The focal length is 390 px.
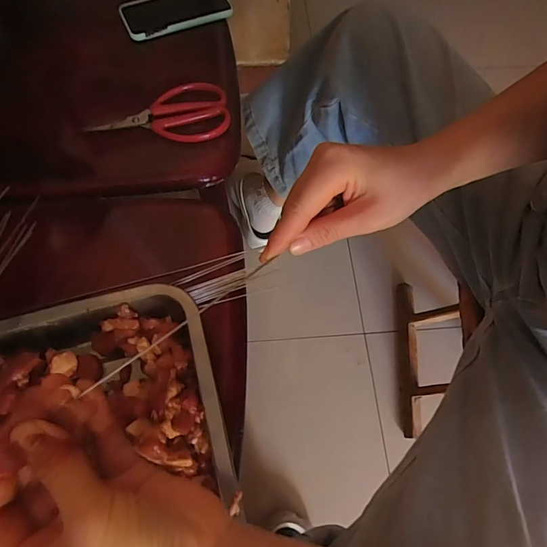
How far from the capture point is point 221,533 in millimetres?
191

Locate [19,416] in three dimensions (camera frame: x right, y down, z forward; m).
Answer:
(-0.124, 0.070, 0.190)

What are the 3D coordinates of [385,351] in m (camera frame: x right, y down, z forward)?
(0.237, 0.166, 0.823)

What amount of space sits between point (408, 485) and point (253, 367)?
1.624 feet

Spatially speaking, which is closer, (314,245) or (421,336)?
(314,245)

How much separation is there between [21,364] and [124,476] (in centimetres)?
17.8

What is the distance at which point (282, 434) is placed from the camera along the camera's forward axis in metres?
0.744

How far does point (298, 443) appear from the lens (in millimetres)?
739

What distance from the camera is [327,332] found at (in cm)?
83.6

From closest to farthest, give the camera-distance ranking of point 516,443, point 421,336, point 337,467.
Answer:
point 516,443, point 337,467, point 421,336

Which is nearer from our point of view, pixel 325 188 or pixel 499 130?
pixel 325 188

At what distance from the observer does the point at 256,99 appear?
0.709m

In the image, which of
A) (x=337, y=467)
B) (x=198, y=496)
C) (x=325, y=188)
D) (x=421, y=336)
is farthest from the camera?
(x=421, y=336)

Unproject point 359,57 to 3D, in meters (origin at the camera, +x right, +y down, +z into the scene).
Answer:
(0.115, -0.288, 0.519)

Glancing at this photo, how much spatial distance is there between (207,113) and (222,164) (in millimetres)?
69

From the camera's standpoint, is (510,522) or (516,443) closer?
(510,522)

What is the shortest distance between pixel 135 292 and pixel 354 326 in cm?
58.0

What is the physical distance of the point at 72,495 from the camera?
0.173 meters

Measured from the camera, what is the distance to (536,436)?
335mm

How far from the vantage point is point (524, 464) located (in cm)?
31.6

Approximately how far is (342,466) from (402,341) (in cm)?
27.7

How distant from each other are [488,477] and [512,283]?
0.210m

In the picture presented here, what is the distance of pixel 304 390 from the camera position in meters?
0.793
